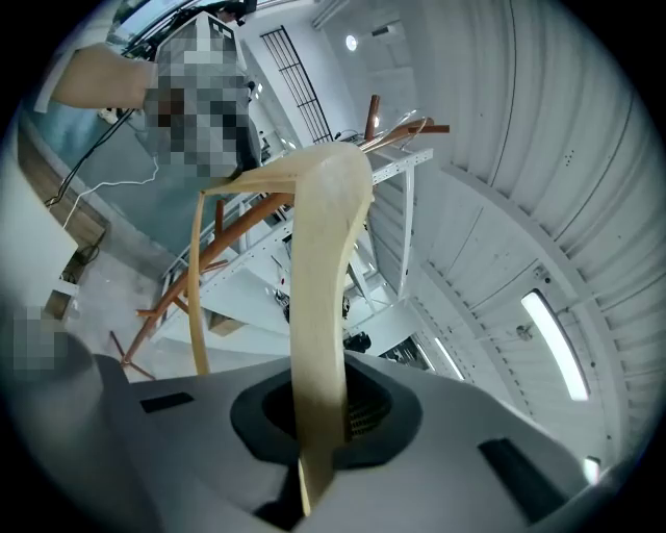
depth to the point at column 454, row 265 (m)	2.08
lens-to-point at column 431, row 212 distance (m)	1.97
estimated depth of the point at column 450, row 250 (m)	2.01
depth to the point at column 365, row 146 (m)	0.27
